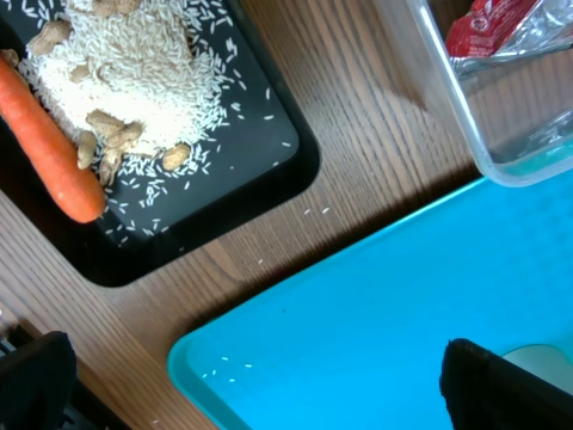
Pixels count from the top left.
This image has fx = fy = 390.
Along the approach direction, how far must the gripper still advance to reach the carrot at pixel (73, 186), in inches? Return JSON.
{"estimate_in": 6.6}
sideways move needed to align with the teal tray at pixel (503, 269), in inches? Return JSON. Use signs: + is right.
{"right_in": 7.8}
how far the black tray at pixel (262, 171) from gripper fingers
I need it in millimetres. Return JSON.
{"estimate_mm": 195}
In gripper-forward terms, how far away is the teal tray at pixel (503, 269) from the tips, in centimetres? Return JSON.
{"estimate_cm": 19.0}
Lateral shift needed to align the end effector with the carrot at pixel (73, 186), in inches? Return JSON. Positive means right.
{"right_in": -4.8}
